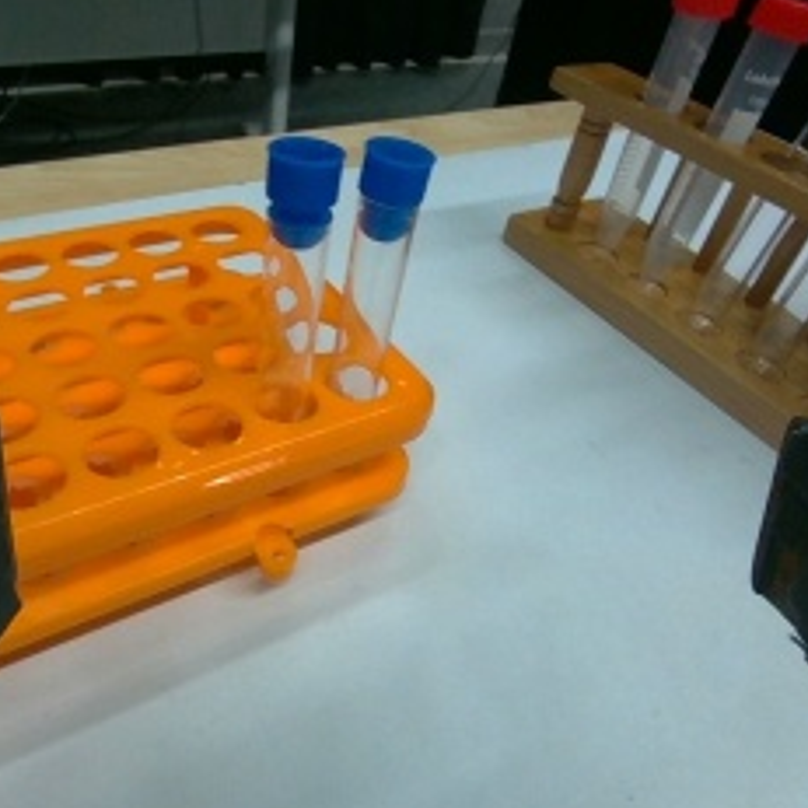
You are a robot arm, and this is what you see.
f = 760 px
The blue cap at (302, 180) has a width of 1.5 cm.
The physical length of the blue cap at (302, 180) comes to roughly 2.3 cm.
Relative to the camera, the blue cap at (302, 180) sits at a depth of 15.4 cm.
